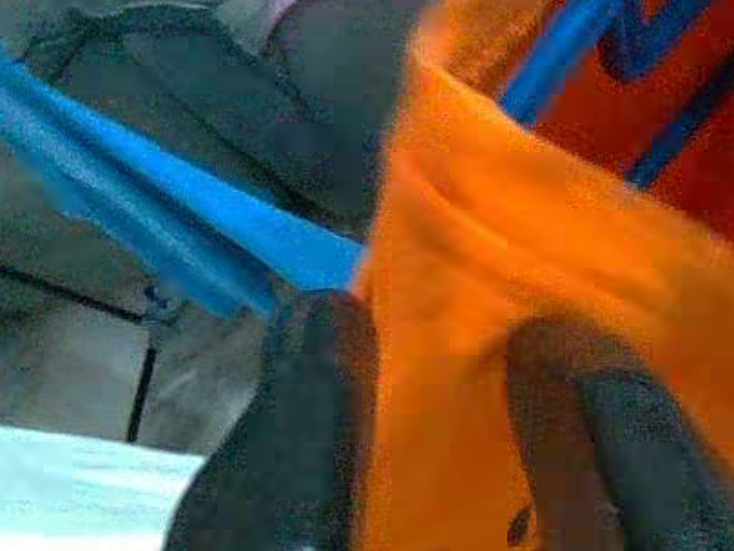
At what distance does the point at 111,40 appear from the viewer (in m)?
0.869

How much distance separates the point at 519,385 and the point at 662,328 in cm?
2.2

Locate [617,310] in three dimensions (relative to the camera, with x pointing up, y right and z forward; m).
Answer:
(-0.005, 0.033, 0.096)

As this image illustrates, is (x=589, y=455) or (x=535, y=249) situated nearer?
(x=589, y=455)

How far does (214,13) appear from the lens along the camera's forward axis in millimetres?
791

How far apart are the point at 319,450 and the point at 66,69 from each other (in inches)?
37.86

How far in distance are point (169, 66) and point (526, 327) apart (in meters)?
0.868

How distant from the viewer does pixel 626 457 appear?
65 mm

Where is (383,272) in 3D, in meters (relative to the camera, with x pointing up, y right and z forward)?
(0.000, 0.002, 0.101)

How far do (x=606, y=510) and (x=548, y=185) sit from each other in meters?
0.040

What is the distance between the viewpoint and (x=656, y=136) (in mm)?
126

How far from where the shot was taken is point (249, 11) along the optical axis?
0.796 metres

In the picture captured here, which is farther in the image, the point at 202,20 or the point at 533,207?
the point at 202,20

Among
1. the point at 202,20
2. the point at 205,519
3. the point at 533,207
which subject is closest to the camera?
the point at 205,519

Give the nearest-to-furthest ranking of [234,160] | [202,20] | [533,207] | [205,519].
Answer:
[205,519]
[533,207]
[202,20]
[234,160]

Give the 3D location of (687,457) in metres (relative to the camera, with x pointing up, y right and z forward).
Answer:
(-0.016, 0.029, 0.064)

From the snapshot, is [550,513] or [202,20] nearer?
[550,513]

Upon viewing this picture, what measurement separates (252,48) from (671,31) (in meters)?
0.766

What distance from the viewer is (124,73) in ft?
3.001

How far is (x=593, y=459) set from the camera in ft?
0.218

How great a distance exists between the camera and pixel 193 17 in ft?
2.628

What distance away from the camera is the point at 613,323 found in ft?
0.317
